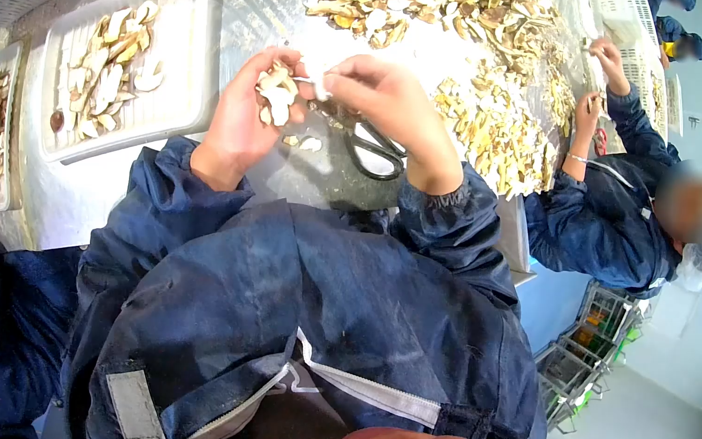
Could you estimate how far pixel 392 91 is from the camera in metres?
0.237

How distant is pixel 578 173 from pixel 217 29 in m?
0.784

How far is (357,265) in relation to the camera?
20.0 cm

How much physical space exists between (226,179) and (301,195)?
0.115 meters

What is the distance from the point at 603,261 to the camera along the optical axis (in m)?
0.466

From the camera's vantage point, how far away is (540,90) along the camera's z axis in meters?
0.488

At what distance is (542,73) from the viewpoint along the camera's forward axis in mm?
480

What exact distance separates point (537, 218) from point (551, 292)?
6.947 feet

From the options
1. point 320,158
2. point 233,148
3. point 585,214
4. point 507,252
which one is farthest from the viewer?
point 507,252

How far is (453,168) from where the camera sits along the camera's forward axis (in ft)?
0.904

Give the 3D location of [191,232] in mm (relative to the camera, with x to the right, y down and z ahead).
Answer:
(-135, 12, 216)

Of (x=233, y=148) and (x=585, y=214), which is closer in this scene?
(x=233, y=148)

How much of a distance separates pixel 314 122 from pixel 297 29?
131mm

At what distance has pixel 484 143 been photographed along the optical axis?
1.464 feet

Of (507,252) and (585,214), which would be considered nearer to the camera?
(585,214)

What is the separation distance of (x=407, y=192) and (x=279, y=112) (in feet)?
0.560

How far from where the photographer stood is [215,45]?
0.278m

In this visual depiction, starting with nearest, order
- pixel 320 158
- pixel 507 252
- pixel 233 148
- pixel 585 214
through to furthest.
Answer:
pixel 233 148 → pixel 320 158 → pixel 585 214 → pixel 507 252

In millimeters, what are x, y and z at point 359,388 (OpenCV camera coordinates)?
(4, 96, 142)

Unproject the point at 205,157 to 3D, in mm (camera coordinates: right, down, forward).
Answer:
(-147, -61, 257)

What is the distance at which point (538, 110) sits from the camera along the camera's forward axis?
19.49 inches

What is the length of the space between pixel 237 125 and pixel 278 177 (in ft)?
0.370
